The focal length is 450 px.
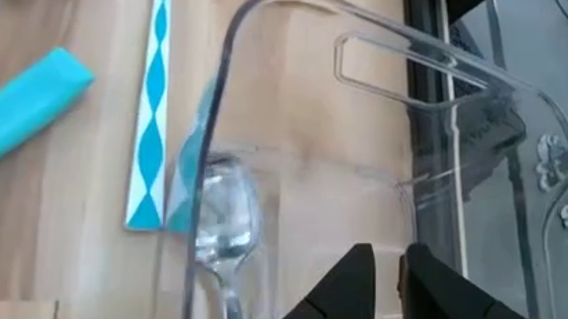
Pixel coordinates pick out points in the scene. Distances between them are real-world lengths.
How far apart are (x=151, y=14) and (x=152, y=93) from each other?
4.5cm

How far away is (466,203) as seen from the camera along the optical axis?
280 millimetres

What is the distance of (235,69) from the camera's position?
0.816 feet

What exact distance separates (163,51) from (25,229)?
9.9cm

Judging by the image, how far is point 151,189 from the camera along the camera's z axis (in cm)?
20.4

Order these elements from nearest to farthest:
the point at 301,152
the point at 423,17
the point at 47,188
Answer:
the point at 47,188, the point at 301,152, the point at 423,17

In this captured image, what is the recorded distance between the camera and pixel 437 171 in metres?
0.284

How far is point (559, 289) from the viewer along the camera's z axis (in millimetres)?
1643

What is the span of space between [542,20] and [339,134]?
241.5 centimetres

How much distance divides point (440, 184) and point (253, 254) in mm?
133

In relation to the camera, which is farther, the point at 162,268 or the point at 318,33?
the point at 318,33

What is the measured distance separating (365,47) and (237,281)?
17.4 cm

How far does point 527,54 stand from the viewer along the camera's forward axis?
79.68 inches

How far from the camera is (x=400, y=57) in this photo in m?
0.309

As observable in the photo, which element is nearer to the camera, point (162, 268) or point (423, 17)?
point (162, 268)

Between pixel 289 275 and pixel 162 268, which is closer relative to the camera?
pixel 162 268

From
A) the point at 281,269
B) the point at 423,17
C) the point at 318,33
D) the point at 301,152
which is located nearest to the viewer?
the point at 281,269

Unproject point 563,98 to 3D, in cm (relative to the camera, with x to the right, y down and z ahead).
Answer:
(137.3, -30.4, 206.2)

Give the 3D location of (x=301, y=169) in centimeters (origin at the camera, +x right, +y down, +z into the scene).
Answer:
(1.1, 0.6, 24.9)

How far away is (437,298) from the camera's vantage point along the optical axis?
0.072m

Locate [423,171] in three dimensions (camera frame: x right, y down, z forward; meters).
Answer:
(0.092, 0.008, 0.286)

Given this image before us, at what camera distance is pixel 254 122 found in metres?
0.245

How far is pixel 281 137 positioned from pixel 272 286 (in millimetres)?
80
